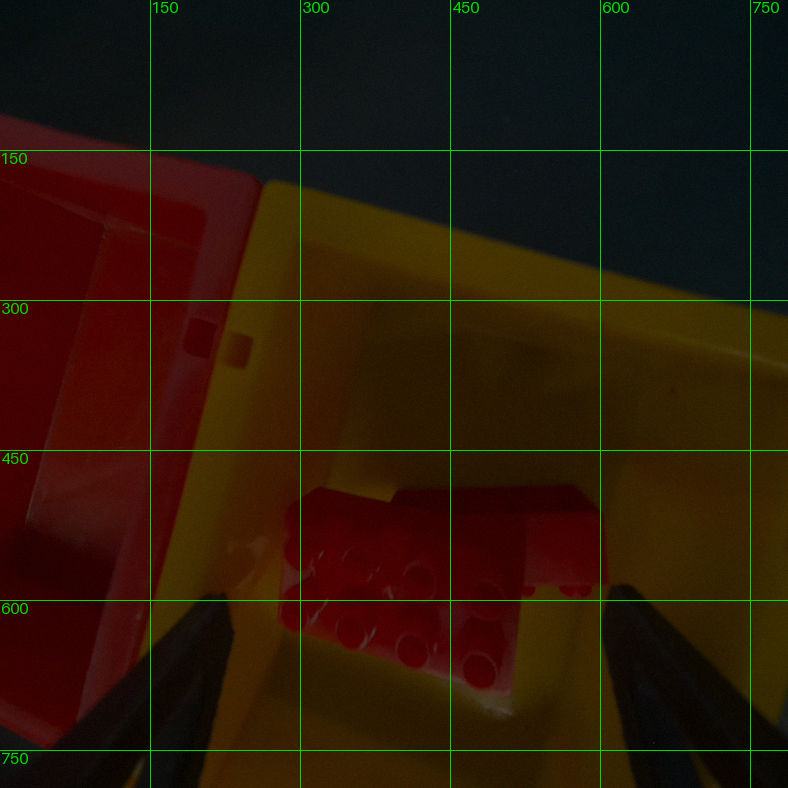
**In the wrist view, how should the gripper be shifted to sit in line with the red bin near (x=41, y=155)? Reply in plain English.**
For the TCP to aim directly at the red bin near (x=41, y=155), the required in-plane correction is 3.2 inches to the left and 3.3 inches up.

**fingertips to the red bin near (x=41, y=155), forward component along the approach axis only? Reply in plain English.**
The gripper's remaining advance to be level with the red bin near (x=41, y=155) is 2.0 inches.

